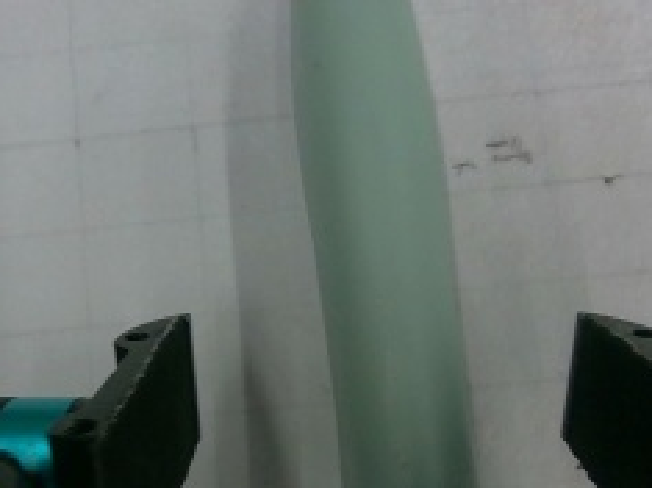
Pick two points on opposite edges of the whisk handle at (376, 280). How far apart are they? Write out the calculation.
Real size ≈ 2.4 cm
Endpoints: (319, 288), (456, 270)
Size in the image = √((456 − 319)² + (288 − 270)²) = 138 px
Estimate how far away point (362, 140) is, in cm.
10.0
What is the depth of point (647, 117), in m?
0.12
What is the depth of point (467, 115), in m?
0.12
